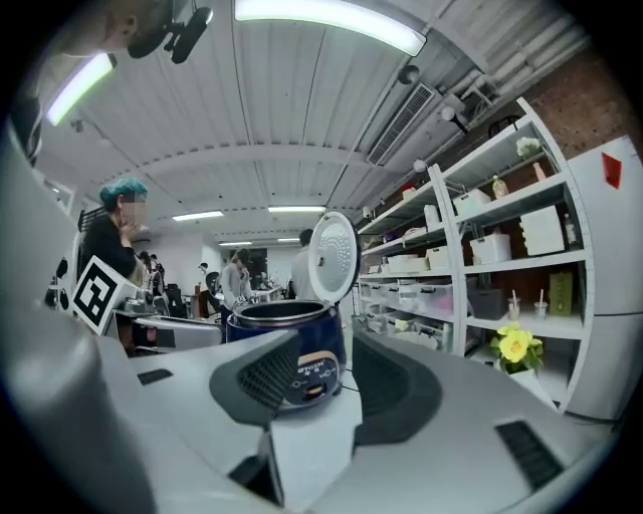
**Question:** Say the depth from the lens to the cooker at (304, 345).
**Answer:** 23.8 cm

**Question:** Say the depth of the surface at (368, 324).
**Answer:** 226.3 cm

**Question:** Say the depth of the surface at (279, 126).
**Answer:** 147.7 cm

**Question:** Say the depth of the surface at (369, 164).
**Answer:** 204.9 cm

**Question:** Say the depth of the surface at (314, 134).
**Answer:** 165.3 cm

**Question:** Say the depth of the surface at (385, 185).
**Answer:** 286.3 cm

